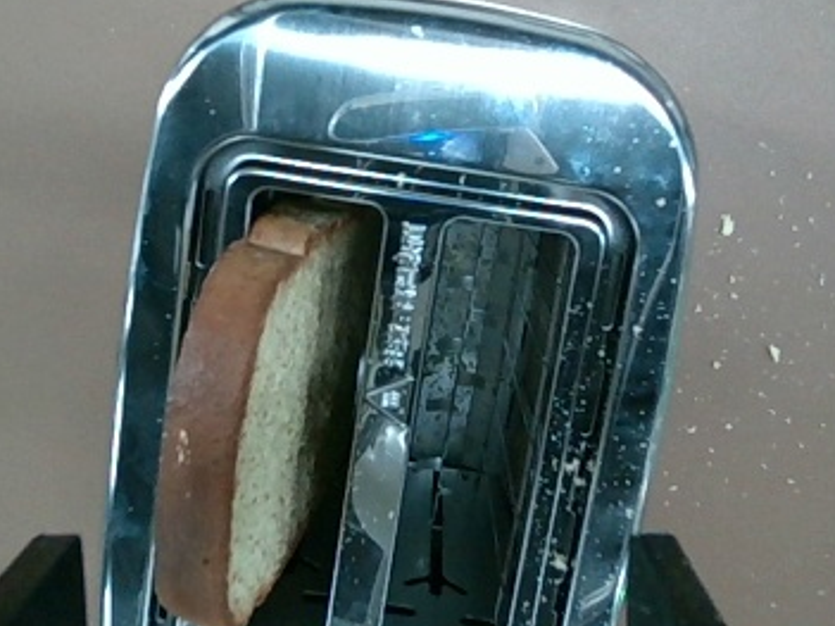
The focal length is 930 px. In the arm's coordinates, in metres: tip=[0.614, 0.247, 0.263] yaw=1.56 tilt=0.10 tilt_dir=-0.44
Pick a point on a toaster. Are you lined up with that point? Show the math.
Toaster: pixel (434, 624)
Where the gripper would land: (392, 378)
Gap right in the picture ≈ 0.010 m
Gap up in the picture ≈ -0.091 m
Picture right, in the arm's axes = (cos(yaw), sin(yaw)) = (cos(1.56), sin(1.56)) = (0.011, 1.000)
Picture up, in the arm's axes = (-sin(yaw), cos(yaw)) = (-1.000, 0.011)
Move = gap right × picture right + gap up × picture up = 0.010 × (0.011, 1.000) + (-0.091) × (-1.000, 0.011) = (0.091, 0.009) m
Goal = tip + move = (0.614, 0.247) + (0.091, 0.009) = (0.705, 0.256) m
Length of the move = √(0.091² + 0.009²) = 0.091 m
Lined up (within 0.02 m)? 0.091 ≥ 0.02, so no
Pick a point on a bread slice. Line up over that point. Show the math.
Bread slice: pixel (262, 384)
Where the gripper would land: (392, 378)
Gap right in the picture ≈ -0.028 m
Gap up in the picture ≈ 0.011 m
Picture right, in the arm's axes = (cos(yaw), sin(yaw)) = (cos(1.56), sin(1.56)) = (0.011, 1.000)
Picture up, in the arm's axes = (-sin(yaw), cos(yaw)) = (-1.000, 0.011)
Move = gap right × picture right + gap up × picture up = -0.028 × (0.011, 1.000) + 0.011 × (-1.000, 0.011) = (-0.011, -0.028) m
Goal = tip + move = (0.614, 0.247) + (-0.011, -0.028) = (0.603, 0.219) m
Length of the move = √((-0.011)² + (-0.028)²) = 0.030 m
Lined up already (within 0.02 m)? 0.030 ≥ 0.02, so no
